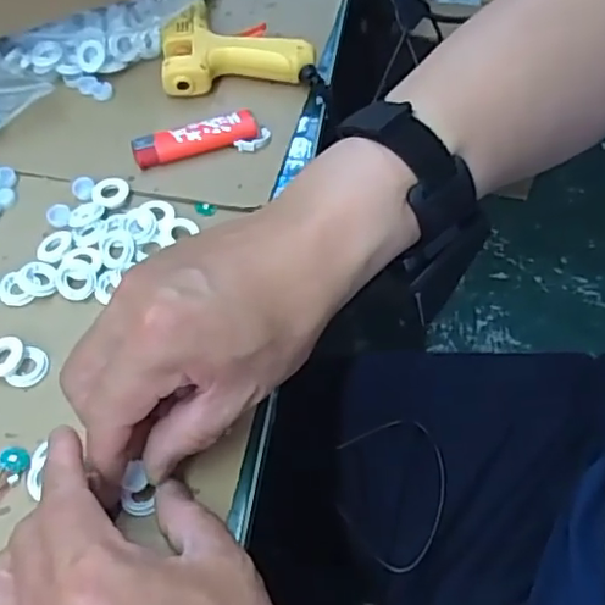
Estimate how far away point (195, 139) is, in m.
0.453
